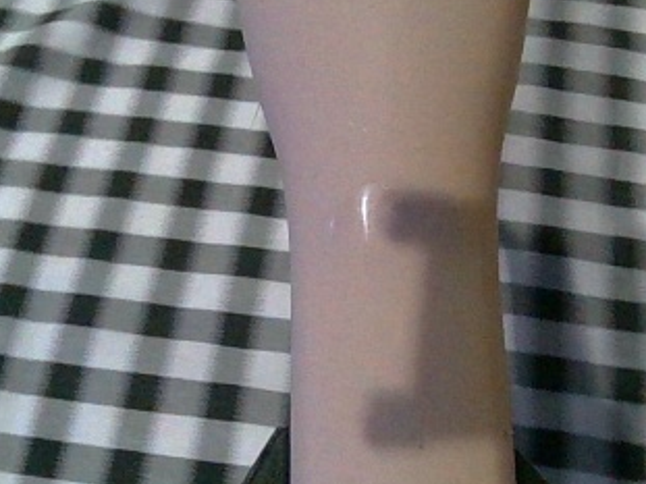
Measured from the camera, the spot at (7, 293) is 22.4 cm away.
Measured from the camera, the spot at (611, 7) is 28.3 cm away.
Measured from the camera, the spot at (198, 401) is 21.0 cm away.
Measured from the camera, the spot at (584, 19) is 28.0 cm away.
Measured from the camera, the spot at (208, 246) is 23.3 cm away.
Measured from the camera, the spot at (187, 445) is 20.4 cm away.
